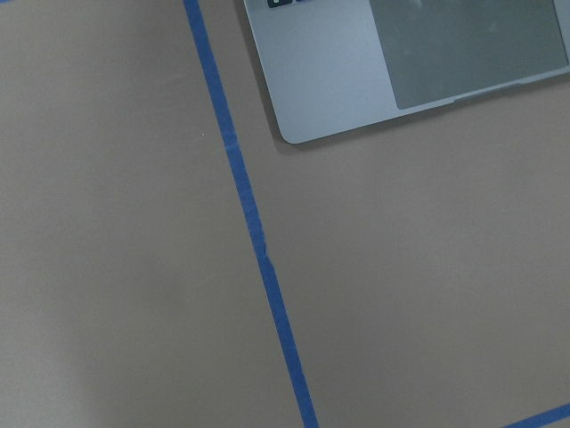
In camera coordinates, the surface at (528, 247) has a depth of 31.3 centimetres.
Looking through the camera, the surface at (303, 21) is about 28.7 centimetres away.
The real-world distance between the surface at (447, 256) and the surface at (473, 275) is approximately 2.5 centimetres.
Measured in 3D, the distance from the surface at (537, 248) to the surface at (528, 247) is 0.7 centimetres.
The surface at (96, 300) sits 28.3 centimetres from the camera.
The z-distance from the camera to the surface at (31, 54) is 27.5 centimetres.
